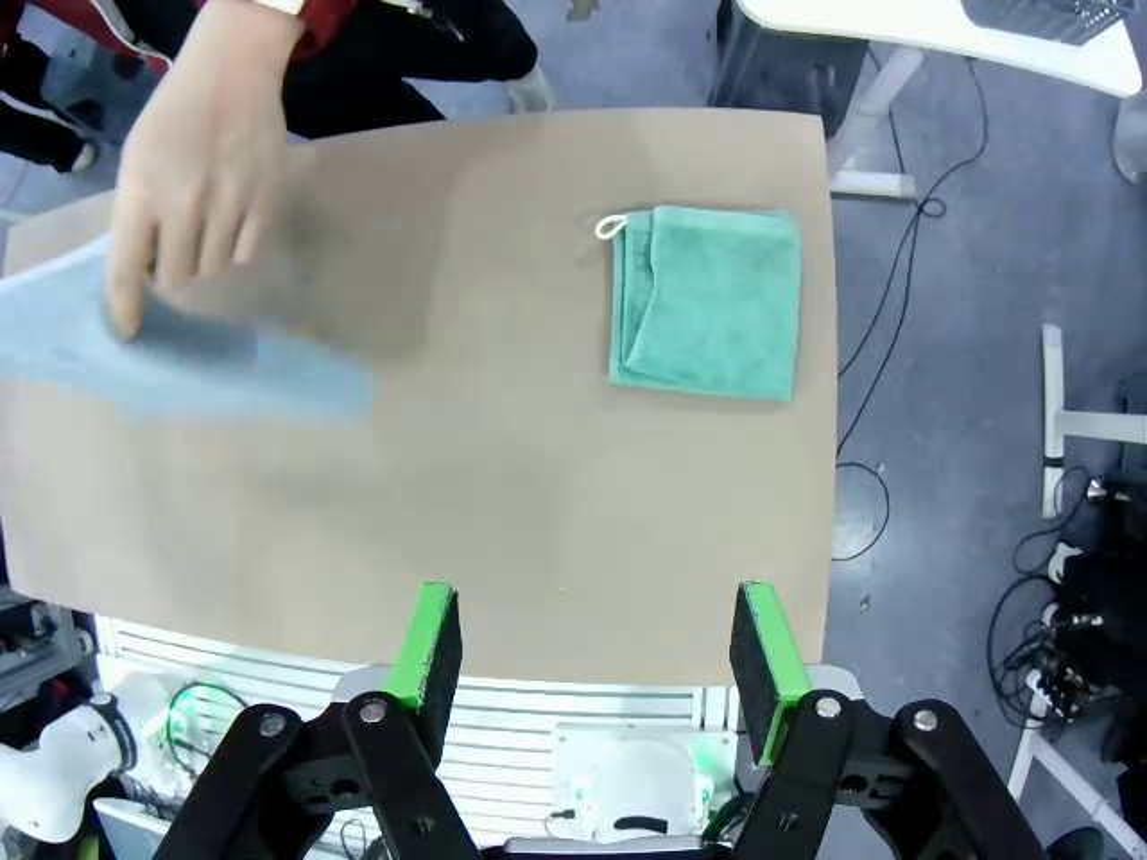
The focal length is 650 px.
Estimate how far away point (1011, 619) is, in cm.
144.5
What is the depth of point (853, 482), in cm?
148.4
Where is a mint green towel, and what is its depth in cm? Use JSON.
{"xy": [707, 278], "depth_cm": 58.7}
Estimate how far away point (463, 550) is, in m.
0.659
